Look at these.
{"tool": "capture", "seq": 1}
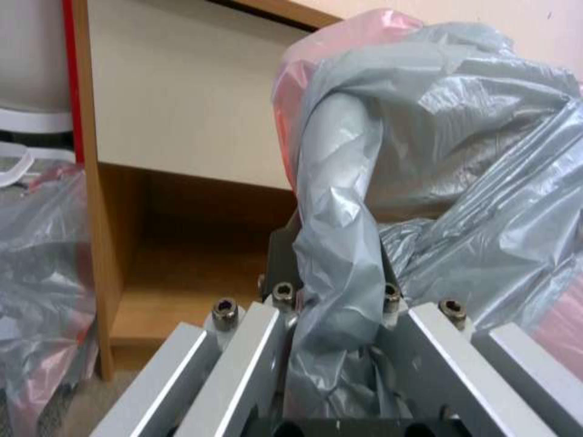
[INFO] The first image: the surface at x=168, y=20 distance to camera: 29.2 centimeters
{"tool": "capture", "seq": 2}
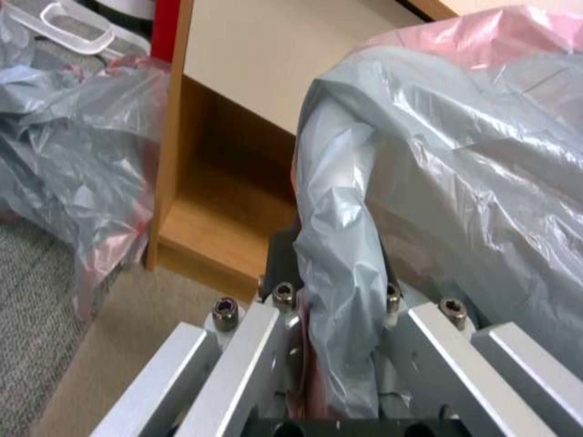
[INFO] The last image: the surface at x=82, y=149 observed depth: 37.4 centimeters
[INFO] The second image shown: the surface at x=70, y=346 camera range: 37.8 centimeters
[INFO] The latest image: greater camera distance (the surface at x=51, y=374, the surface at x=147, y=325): the surface at x=147, y=325
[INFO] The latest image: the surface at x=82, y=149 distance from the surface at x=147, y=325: 20.3 centimeters
